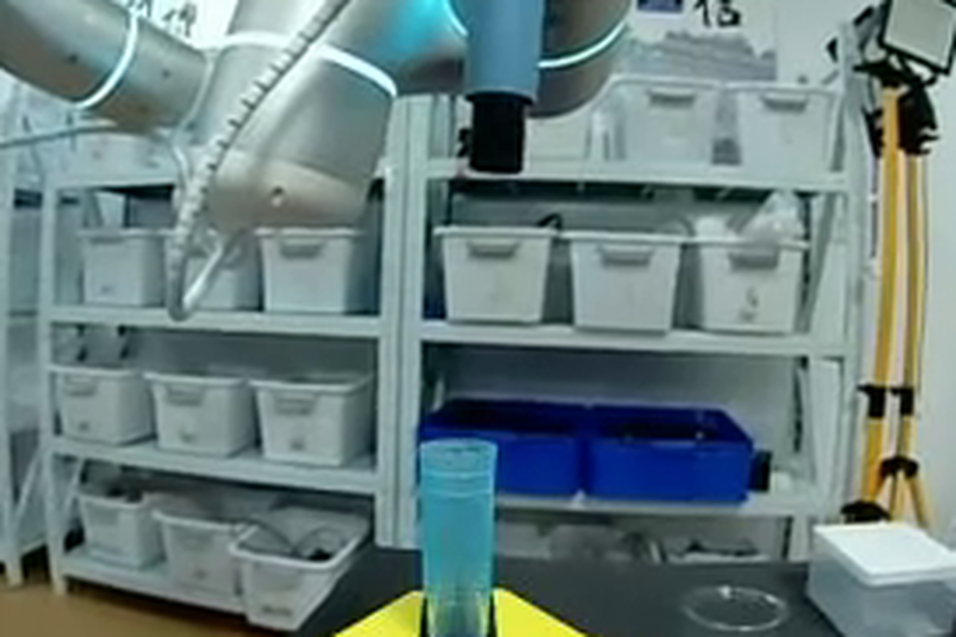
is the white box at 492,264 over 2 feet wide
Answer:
no
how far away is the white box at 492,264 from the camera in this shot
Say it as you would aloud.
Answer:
six feet
